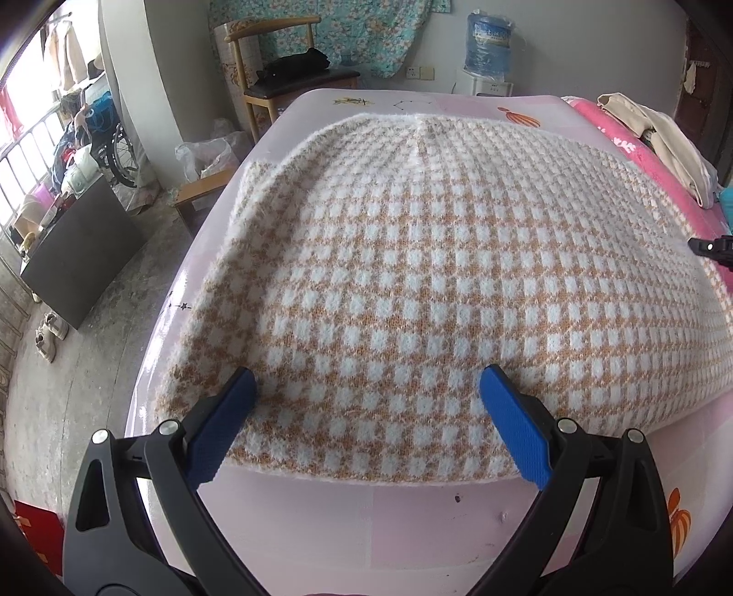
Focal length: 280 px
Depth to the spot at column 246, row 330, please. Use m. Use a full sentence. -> The camera sees the spot at column 246, row 330 at a depth of 0.126 m.
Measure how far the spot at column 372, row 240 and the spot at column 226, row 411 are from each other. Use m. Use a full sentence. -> The 3D distance between the spot at column 372, row 240 and the spot at column 226, row 411 comes to 0.107 m.
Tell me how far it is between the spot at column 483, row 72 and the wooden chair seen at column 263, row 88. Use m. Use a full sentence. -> Going straight from the spot at column 483, row 72 to the wooden chair seen at column 263, row 88 covers 1.145 m.
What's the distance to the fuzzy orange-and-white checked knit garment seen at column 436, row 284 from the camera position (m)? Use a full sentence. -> The z-distance from the camera to the fuzzy orange-and-white checked knit garment seen at column 436, row 284 is 0.127 m.
